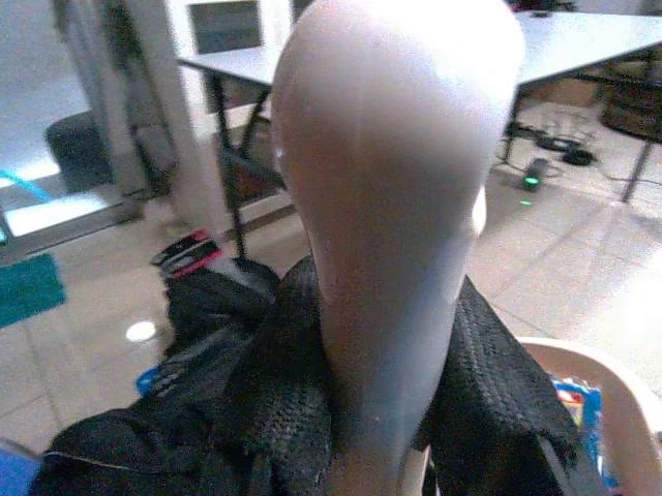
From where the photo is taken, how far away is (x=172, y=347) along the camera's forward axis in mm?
1004

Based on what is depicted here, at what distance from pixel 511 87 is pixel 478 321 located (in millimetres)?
36

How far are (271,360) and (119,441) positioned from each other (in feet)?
1.876

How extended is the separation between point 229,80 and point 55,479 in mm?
691

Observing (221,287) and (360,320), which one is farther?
(221,287)

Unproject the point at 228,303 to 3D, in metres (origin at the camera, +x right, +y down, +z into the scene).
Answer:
(-0.213, 0.109, 0.850)

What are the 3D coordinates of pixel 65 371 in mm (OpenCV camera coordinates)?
(-639, 291, 998)

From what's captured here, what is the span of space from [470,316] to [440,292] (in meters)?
0.016

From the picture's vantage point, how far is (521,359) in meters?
0.063

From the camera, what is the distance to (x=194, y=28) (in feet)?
3.839

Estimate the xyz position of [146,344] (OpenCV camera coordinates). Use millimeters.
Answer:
(-471, 239, 1054)

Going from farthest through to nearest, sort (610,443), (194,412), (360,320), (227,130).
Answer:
(227,130) → (194,412) → (610,443) → (360,320)

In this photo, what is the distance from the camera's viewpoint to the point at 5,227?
1346mm

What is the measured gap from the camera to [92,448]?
20.07 inches

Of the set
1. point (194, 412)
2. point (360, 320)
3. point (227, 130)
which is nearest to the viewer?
point (360, 320)

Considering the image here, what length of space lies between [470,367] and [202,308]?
846 mm

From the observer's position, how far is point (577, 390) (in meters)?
0.472

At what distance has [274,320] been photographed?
0.068 meters

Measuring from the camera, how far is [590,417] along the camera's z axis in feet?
1.499

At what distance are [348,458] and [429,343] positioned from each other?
0.092 ft

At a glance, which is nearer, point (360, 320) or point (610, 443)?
point (360, 320)

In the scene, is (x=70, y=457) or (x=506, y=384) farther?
(x=70, y=457)

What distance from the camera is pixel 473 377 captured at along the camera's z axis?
2.34 inches
